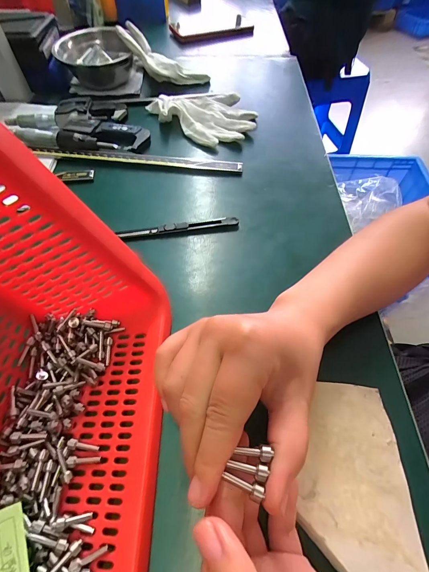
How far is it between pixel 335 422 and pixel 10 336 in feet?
0.818

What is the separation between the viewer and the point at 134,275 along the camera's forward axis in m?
0.228

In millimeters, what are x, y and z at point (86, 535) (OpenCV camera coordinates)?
(-78, 153, 182)

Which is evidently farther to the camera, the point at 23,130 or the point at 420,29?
the point at 420,29

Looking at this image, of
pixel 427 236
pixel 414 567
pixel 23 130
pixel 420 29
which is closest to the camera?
pixel 414 567

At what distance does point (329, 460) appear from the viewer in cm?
20.4

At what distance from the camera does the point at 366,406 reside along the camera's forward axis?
224 mm

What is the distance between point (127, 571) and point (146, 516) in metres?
0.026

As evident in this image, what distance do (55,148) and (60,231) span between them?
0.267 m

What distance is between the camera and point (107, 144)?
37.9cm

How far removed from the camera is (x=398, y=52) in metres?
1.576

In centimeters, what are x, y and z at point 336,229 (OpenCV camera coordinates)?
(13.0, -6.0, 31.6)

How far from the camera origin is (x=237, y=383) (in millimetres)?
143

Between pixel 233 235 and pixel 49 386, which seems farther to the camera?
pixel 233 235

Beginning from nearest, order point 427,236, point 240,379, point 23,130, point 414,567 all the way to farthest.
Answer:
point 240,379 < point 414,567 < point 427,236 < point 23,130

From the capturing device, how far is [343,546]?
0.177m

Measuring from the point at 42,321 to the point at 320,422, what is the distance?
229 millimetres

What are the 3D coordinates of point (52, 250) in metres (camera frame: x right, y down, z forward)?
(-0.106, -0.023, 0.194)

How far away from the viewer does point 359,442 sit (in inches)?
8.25

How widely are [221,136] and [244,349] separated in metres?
0.342

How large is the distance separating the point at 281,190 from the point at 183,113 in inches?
6.83

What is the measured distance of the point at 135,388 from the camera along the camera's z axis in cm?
22.5

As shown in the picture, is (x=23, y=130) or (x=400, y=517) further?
(x=23, y=130)
